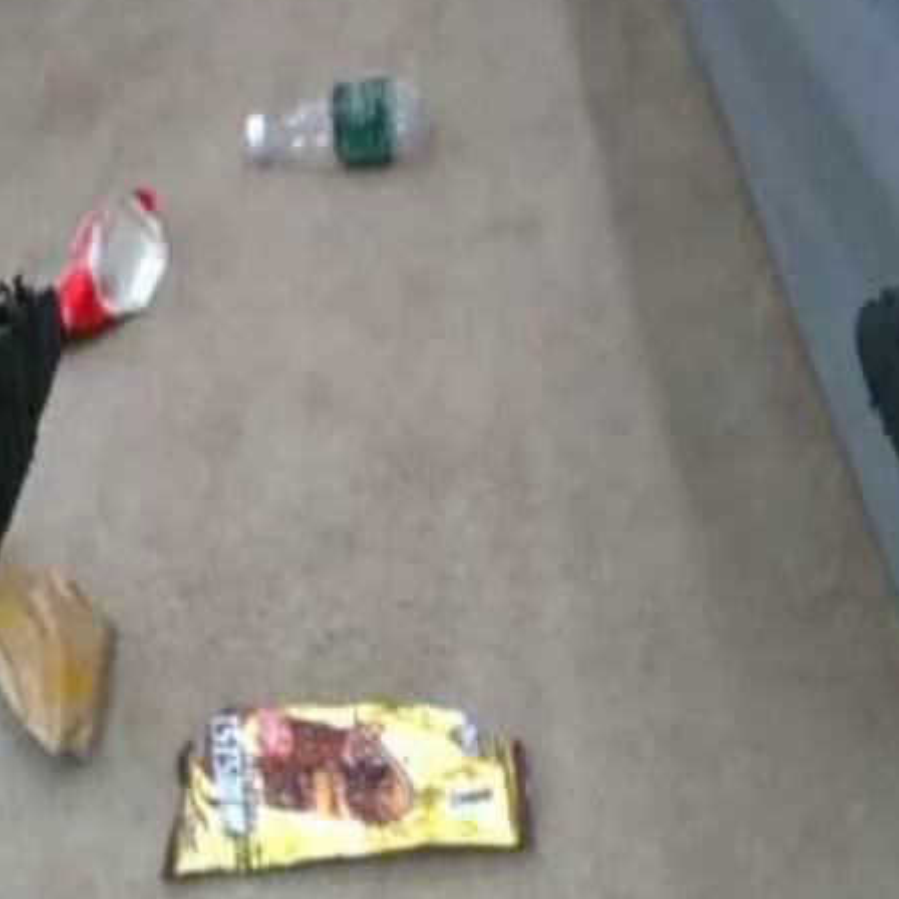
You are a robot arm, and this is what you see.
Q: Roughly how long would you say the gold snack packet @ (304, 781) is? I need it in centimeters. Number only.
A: 19.5
